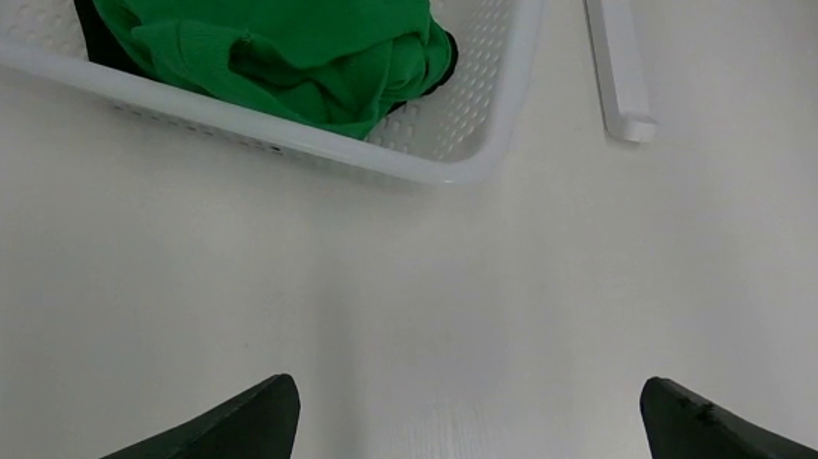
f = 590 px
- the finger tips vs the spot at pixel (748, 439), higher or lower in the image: higher
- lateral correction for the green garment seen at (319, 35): left
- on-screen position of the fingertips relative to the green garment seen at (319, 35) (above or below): below
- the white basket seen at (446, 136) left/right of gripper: left
